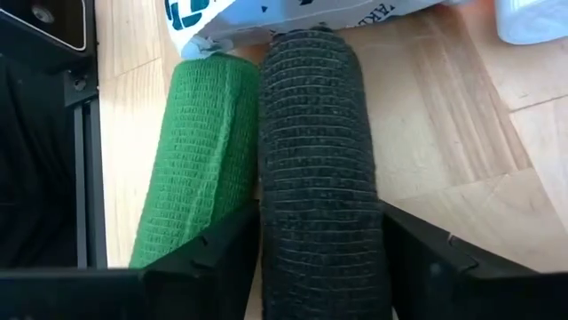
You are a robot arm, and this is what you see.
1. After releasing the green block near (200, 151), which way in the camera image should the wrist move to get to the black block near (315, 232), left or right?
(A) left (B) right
(B)
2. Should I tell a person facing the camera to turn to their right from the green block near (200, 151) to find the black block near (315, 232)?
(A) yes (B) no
(B)
